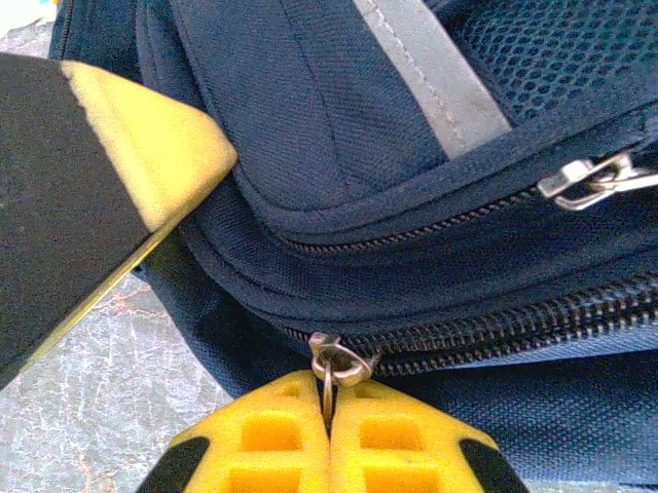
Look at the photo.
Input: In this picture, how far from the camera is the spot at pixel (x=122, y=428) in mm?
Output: 208
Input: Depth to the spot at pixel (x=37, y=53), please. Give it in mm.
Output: 308
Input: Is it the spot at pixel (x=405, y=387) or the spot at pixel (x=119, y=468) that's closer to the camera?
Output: spot at pixel (x=405, y=387)
